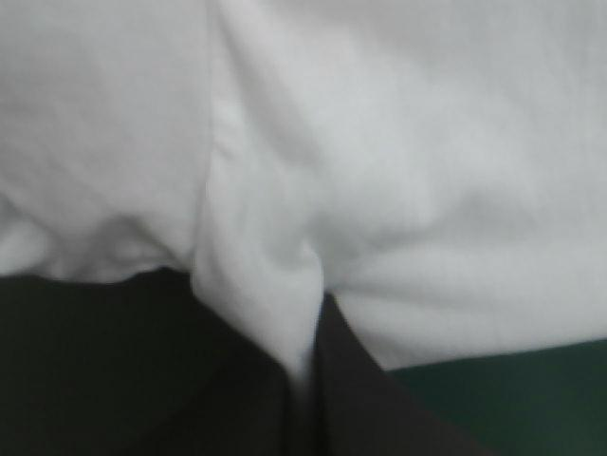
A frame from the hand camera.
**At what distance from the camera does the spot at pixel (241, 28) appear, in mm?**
Approx. 83 mm

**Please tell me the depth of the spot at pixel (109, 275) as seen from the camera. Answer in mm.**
Approx. 98 mm

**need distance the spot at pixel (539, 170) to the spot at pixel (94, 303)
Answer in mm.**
Approx. 100 mm

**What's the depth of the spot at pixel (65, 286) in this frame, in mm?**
Approx. 100 mm

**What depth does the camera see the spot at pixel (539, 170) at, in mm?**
Approx. 101 mm

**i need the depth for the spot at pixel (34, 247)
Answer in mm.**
Approx. 94 mm

